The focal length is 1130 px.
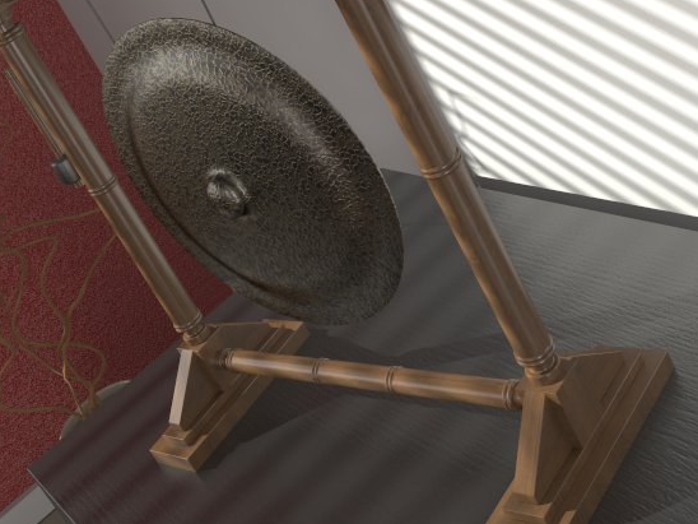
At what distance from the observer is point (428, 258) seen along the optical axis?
1.13 meters

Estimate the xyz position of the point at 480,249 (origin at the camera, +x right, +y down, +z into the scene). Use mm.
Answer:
(83, -9, 727)

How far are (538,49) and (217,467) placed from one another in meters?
0.49

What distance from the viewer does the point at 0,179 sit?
209cm

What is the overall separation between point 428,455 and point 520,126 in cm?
42

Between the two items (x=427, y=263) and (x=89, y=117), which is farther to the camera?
(x=89, y=117)

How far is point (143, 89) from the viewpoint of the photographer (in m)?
0.82

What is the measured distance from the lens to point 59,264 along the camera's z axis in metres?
2.19

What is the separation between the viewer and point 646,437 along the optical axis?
2.65 ft

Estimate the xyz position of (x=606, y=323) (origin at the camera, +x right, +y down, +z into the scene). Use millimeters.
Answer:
(205, 48, 922)

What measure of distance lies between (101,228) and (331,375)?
1377 millimetres

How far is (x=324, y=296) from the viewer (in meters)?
0.87

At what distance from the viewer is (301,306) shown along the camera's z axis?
91 cm

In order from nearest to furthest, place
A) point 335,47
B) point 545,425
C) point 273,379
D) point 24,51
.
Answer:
1. point 545,425
2. point 24,51
3. point 273,379
4. point 335,47

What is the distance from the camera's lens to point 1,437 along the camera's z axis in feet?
7.19

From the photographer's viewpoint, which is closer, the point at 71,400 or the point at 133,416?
the point at 133,416

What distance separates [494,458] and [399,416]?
0.38ft

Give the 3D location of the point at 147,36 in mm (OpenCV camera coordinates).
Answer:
(-144, -161, 790)

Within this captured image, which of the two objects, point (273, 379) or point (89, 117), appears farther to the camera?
point (89, 117)

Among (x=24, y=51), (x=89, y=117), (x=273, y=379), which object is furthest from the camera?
(x=89, y=117)

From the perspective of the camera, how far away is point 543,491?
774 mm

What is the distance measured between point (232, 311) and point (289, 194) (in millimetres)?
451

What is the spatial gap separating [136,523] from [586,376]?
433 millimetres
